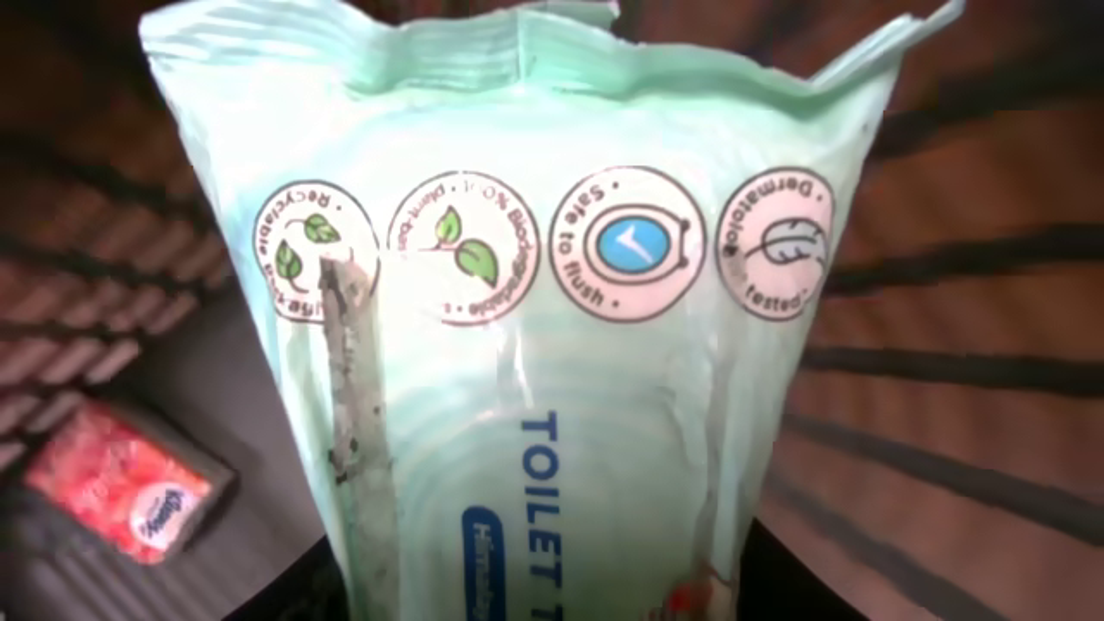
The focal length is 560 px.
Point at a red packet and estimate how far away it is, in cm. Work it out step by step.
Location: (126, 492)
Edges: (63, 429), (197, 526)
Span in the image = sqrt((197 - 63)**2 + (526 - 429)**2) = 165 px
Actual span ~ 7.5 cm
Distance = focal length * actual span / span in the image = 560 * 7.5 / 165 = 25.5 cm
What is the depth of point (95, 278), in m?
0.209
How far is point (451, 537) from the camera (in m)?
0.071
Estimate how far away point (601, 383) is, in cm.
7.0
